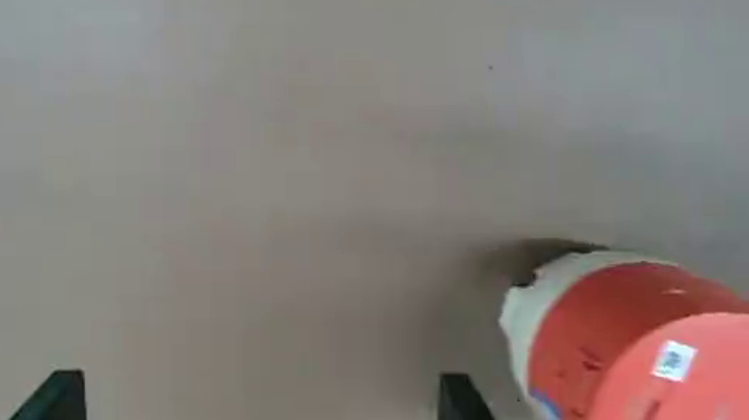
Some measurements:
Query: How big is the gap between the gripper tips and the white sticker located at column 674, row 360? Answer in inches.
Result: roughly 14.6 inches
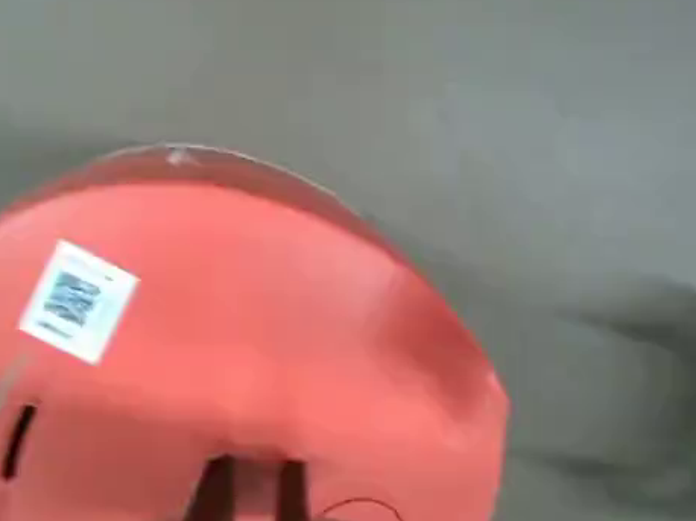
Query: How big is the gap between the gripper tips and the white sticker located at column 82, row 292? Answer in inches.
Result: roughly 2.7 inches
